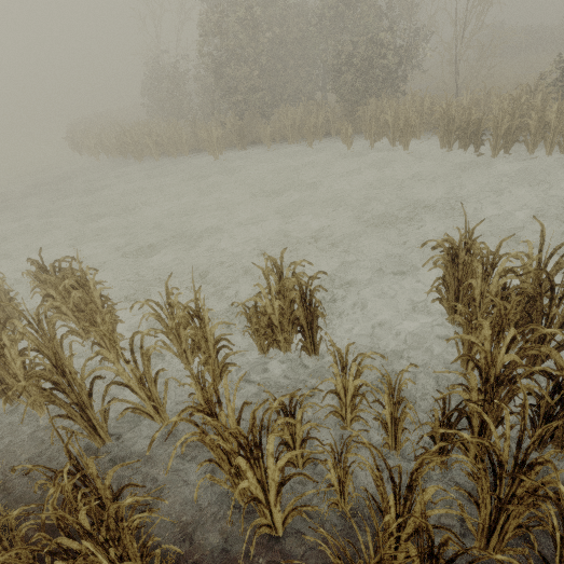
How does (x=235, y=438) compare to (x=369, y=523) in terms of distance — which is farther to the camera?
(x=369, y=523)

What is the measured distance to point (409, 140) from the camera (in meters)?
14.2

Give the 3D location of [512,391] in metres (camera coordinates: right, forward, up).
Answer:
(2.18, 3.29, -1.04)

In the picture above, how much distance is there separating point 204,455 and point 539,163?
515 inches

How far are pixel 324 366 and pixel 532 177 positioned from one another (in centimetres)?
957

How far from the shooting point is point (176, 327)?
5.51 m

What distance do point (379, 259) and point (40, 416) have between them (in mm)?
7133

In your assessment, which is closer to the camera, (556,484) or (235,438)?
(556,484)

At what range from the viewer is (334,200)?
1154 cm

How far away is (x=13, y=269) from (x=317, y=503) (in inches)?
458

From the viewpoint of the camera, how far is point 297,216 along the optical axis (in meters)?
10.9

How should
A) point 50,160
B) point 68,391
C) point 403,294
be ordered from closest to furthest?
point 68,391 < point 403,294 < point 50,160

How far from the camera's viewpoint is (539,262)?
493cm

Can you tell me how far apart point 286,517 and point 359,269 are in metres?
5.41

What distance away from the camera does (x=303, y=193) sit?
12.5 meters

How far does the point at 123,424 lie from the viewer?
205 inches

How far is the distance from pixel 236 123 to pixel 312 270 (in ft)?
45.4

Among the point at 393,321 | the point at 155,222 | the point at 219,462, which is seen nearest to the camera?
the point at 219,462

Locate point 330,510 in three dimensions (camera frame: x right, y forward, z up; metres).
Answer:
(0.53, 3.81, -2.50)

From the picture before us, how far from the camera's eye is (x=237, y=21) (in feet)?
55.1

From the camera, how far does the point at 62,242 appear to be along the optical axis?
12.2 meters

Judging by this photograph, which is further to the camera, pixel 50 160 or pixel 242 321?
pixel 50 160

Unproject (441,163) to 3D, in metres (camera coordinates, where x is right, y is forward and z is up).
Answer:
(5.91, 12.77, 4.40)
